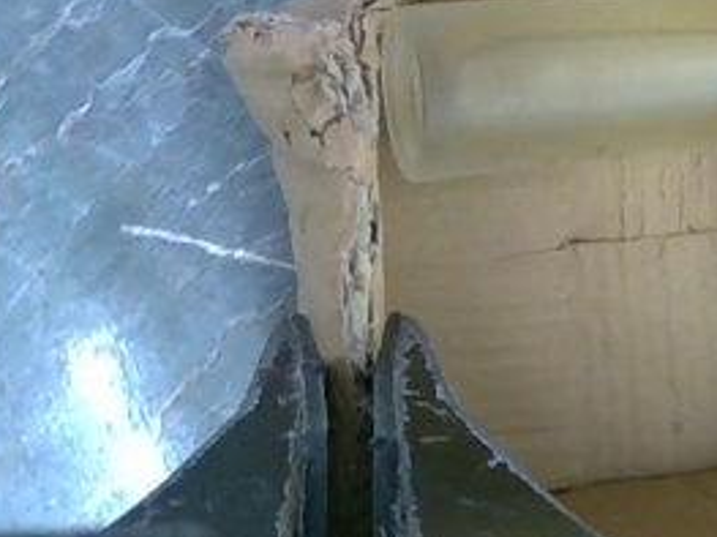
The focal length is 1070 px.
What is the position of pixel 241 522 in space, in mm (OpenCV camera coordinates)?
(-9, 19, 83)

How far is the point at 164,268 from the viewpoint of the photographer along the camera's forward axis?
1.001ft

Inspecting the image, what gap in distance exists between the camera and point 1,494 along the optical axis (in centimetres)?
30.5

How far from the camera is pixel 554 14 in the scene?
0.257m

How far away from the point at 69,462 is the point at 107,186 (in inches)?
3.09

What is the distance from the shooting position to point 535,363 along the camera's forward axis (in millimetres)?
305

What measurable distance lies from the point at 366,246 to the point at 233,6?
201 mm

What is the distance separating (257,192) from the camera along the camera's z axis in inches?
12.06

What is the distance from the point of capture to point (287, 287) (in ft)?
1.013

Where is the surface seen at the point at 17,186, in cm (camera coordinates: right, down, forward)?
(-9.6, -2.3, 30.0)

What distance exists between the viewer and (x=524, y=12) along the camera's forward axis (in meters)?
0.256

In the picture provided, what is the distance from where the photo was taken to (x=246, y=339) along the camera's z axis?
12.15 inches

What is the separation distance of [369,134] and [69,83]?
0.668 ft

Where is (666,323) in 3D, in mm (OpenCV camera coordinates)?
(89, 15, 308)

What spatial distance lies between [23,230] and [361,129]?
0.207 metres

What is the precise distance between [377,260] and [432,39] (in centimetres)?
14.7

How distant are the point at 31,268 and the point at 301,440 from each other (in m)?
0.216

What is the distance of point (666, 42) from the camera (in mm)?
260
